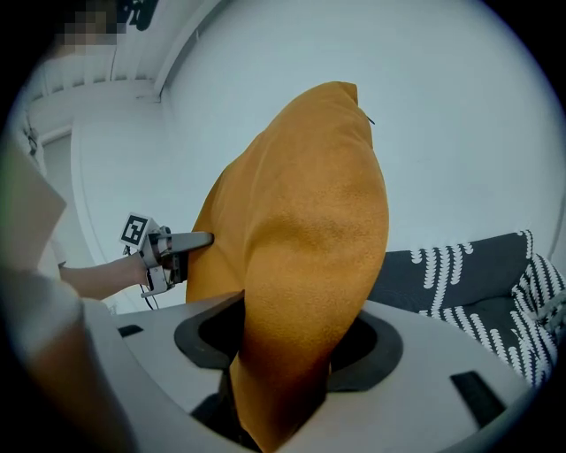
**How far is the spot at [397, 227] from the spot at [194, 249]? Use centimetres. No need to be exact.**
Approx. 70 cm

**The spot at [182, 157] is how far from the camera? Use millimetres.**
Approx. 900 mm

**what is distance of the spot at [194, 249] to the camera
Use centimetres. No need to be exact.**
Approx. 21 cm

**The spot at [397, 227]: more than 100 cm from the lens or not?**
No

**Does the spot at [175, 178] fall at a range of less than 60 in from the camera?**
Yes

